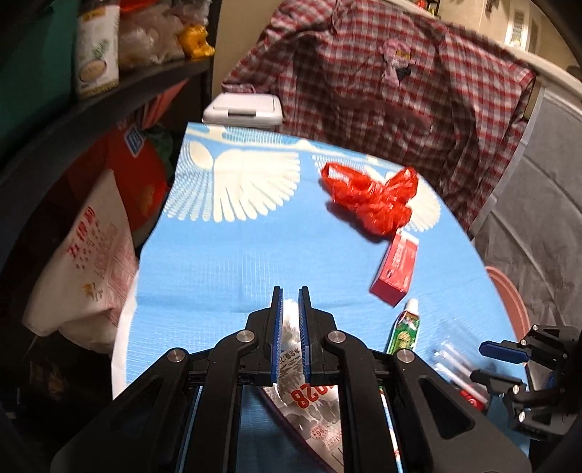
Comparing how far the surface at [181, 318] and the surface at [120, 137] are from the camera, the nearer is the surface at [181, 318].
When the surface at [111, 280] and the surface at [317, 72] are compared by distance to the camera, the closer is the surface at [111, 280].
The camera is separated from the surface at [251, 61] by 49.0 cm.
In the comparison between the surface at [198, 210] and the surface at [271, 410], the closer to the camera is the surface at [271, 410].
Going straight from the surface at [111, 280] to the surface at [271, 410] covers 27.5 cm.
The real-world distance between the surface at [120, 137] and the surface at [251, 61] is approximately 43.5 cm.
